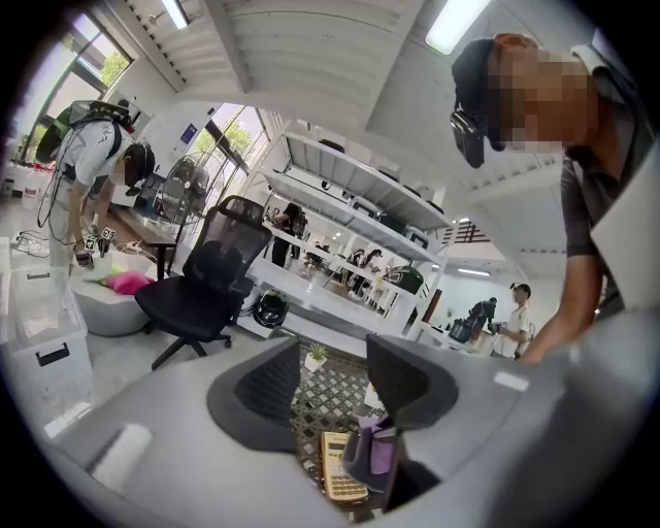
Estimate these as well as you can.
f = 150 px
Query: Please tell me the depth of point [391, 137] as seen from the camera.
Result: It's about 171.2 centimetres away.
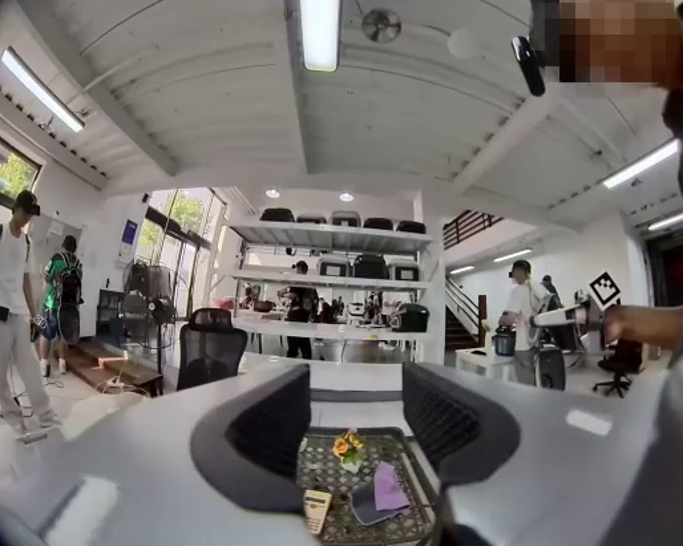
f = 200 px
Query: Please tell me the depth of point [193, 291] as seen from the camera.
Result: It's about 569.3 centimetres away.
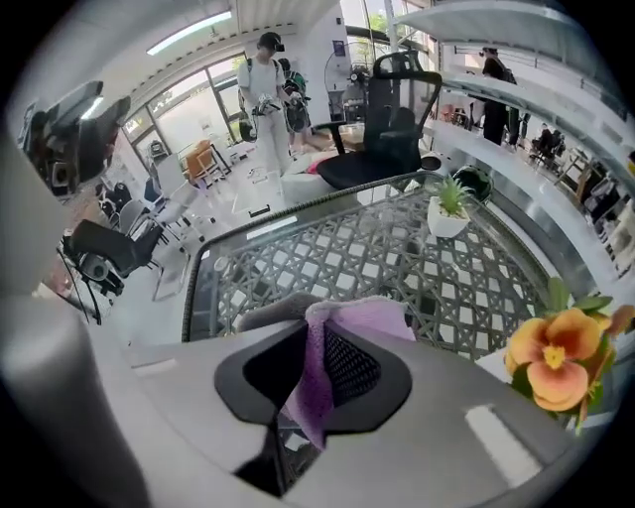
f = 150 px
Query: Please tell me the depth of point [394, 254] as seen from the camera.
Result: It's about 21.3 centimetres away.
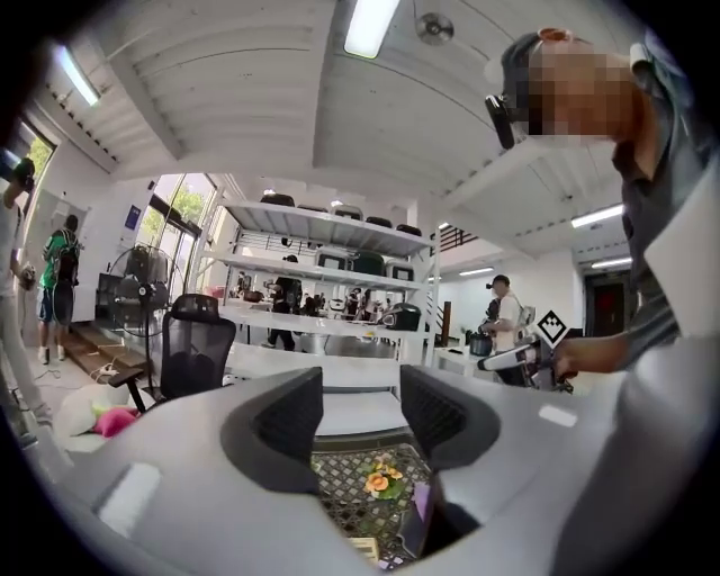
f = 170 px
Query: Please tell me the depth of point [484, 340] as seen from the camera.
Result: It's about 162.5 centimetres away.
